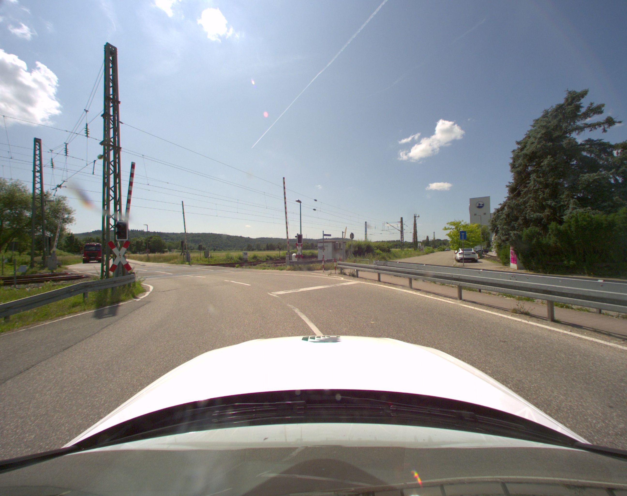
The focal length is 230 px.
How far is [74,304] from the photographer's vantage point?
6686 millimetres

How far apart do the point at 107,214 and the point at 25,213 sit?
39.7 meters

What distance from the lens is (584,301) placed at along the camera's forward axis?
4089 mm

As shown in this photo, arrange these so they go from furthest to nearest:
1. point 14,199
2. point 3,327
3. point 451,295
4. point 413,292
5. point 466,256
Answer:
point 14,199 → point 466,256 → point 413,292 → point 451,295 → point 3,327

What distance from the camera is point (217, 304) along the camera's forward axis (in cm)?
683

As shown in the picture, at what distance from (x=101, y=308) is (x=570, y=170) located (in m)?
21.5

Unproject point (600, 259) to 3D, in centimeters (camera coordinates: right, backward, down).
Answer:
(1280, -1062, 59)

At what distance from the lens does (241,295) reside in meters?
7.98

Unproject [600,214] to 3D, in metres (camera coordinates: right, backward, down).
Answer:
(12.45, -10.33, -1.41)

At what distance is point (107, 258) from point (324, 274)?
418 inches

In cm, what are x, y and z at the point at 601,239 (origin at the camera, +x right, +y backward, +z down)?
(1228, -1015, -29)

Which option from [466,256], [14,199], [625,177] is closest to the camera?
[625,177]

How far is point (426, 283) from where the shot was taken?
9.47 m

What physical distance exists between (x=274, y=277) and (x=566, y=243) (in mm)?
14570

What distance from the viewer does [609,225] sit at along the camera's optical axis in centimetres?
976

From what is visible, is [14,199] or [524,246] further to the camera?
[14,199]

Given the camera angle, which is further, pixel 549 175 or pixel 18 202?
pixel 18 202

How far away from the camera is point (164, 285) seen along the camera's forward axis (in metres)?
11.2

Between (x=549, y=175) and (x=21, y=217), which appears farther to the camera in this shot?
(x=21, y=217)

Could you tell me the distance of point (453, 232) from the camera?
117 feet

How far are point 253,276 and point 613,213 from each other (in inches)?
679

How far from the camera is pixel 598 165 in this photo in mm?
13108

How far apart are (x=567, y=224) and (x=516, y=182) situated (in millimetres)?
6054
